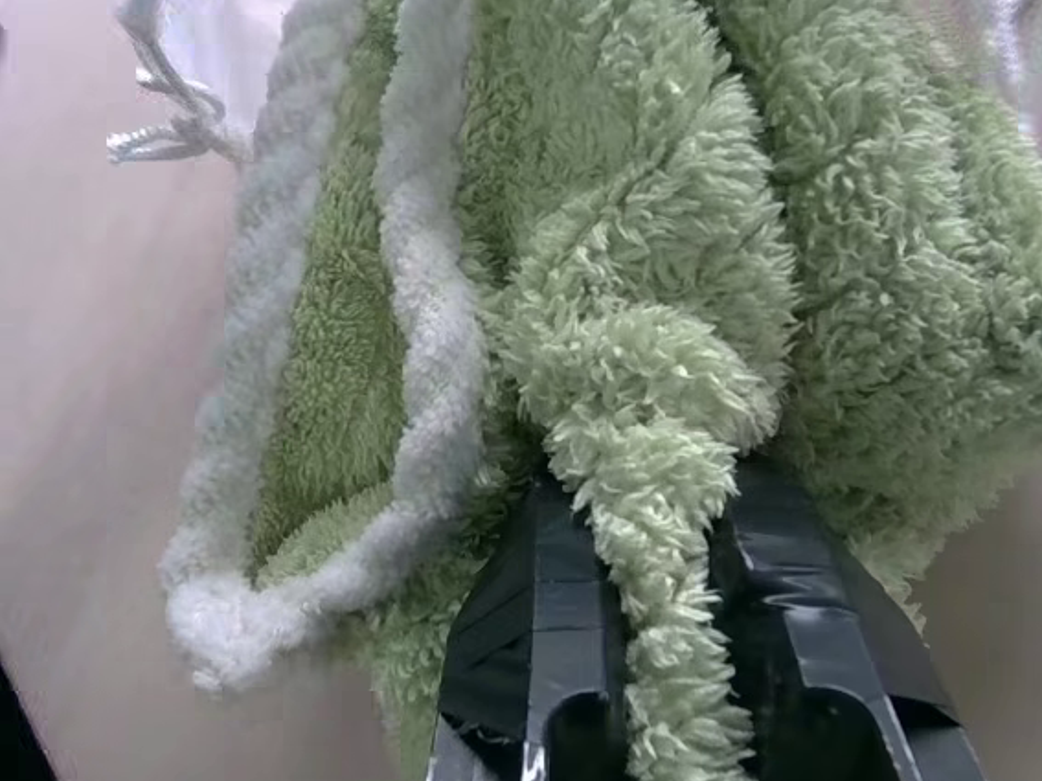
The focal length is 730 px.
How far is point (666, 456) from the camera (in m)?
0.07
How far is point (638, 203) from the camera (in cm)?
7.5
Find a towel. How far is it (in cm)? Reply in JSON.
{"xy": [644, 221], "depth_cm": 7.4}
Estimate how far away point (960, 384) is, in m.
0.07
